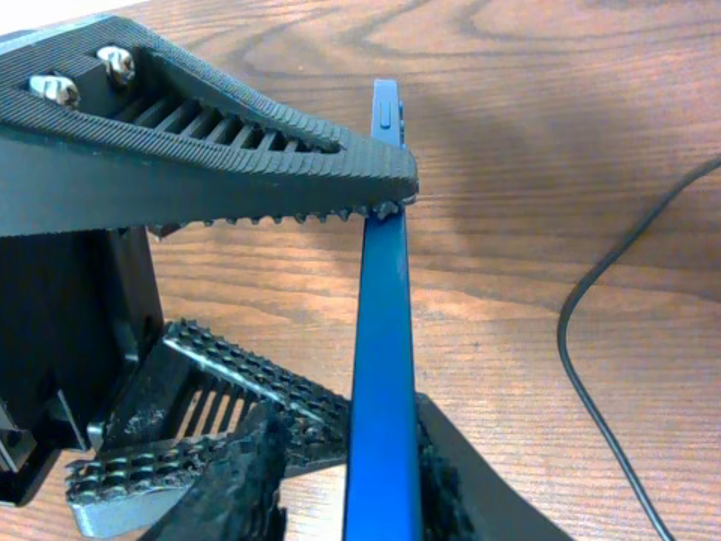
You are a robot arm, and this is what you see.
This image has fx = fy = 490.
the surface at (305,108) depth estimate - 0.415 m
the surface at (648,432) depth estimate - 0.289 m
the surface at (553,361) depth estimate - 0.311 m
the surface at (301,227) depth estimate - 0.379 m
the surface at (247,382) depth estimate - 0.148 m
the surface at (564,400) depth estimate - 0.302 m
